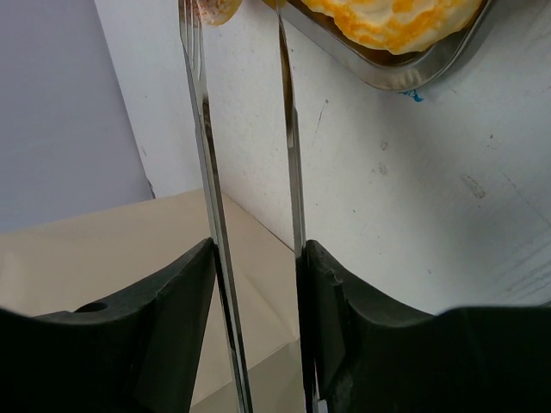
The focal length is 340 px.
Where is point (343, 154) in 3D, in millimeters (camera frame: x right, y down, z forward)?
(44, -37, 219)

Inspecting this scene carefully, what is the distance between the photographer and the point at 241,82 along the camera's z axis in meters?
0.286

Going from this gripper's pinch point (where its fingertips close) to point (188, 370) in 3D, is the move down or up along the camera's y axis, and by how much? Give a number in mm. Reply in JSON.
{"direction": "down", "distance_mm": 32}

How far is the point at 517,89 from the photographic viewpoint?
0.123 metres

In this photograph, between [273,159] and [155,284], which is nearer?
[155,284]

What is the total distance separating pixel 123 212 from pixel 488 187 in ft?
1.187

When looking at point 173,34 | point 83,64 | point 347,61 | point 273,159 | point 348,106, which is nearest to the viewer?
point 347,61

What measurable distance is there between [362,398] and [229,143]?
1.066ft

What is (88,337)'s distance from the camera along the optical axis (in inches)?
1.89

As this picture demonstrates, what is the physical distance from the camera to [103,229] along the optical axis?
1.183 ft

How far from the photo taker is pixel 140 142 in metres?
0.790

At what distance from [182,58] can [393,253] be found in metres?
0.300

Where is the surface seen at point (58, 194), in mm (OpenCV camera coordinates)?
(-531, -41, 814)

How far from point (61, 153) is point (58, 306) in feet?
1.953

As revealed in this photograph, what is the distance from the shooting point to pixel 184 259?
0.388 ft

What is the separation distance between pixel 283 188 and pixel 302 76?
0.114m

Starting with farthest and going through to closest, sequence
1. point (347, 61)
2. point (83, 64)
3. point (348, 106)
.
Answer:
point (83, 64) → point (348, 106) → point (347, 61)

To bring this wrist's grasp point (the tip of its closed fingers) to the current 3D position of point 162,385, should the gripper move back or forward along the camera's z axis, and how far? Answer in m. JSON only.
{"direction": "back", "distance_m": 0.070}

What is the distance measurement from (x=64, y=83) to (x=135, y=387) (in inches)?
29.42

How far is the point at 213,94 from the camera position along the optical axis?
1.125ft

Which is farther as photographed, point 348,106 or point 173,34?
point 173,34

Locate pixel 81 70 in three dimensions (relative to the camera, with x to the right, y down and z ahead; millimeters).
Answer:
(-377, -274, 646)

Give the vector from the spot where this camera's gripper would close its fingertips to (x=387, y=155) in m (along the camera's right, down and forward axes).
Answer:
(0.069, -0.048, 0.040)

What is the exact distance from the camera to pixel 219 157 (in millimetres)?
405

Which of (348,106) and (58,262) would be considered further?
(58,262)

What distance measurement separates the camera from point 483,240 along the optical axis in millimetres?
163

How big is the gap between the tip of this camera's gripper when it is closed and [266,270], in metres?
0.188
